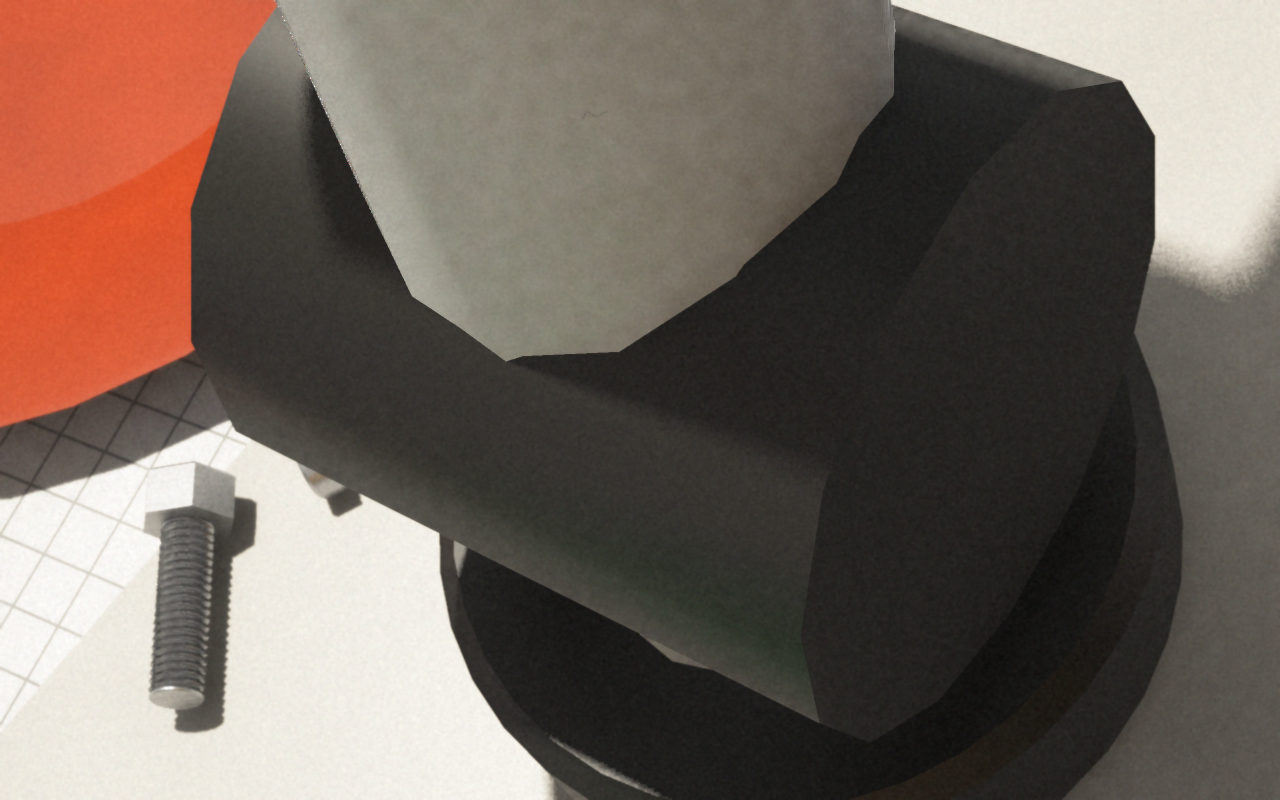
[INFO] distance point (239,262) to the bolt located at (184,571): 13.1 centimetres.
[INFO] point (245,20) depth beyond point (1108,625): 14.2 centimetres.
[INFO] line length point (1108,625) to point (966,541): 4.9 centimetres.
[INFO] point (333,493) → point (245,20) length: 11.4 centimetres.
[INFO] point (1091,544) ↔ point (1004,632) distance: 1.9 centimetres.
